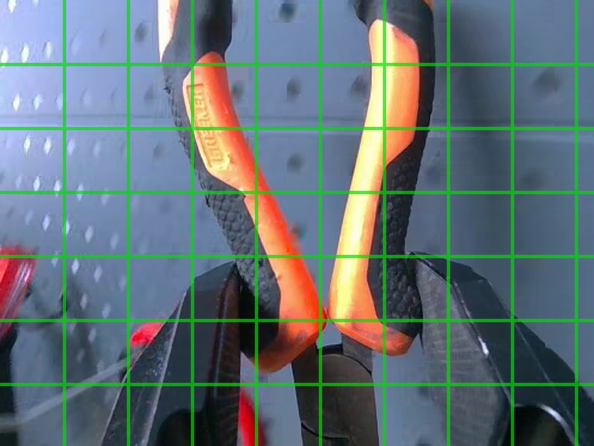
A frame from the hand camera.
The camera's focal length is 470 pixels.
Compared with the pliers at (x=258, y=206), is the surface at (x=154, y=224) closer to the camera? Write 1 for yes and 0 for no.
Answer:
0
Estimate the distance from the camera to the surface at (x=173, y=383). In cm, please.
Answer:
6.4
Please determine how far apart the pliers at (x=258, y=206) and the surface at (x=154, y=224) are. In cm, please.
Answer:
14.1
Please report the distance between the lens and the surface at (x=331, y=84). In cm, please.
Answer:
14.6
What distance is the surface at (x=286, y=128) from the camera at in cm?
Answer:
15.8
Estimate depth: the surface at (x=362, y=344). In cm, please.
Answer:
8.9
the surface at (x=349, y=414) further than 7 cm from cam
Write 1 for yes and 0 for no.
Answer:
1
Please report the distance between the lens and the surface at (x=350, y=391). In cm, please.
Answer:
9.0
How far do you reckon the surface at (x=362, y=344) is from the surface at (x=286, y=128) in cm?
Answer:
8.9
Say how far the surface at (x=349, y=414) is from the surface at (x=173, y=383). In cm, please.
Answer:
4.1
